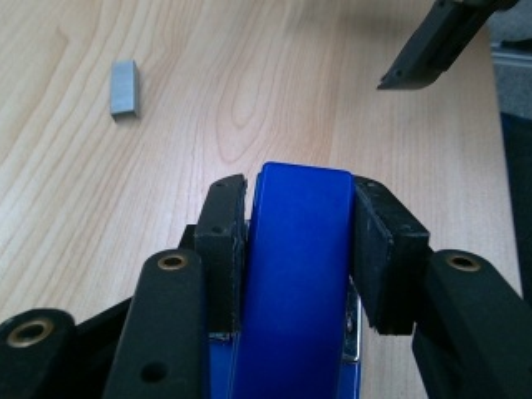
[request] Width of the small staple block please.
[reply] 14 millimetres
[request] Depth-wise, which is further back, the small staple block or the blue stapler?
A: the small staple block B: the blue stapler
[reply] A: the small staple block
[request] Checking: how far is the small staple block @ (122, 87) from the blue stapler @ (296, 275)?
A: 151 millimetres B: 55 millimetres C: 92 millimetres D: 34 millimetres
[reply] A: 151 millimetres
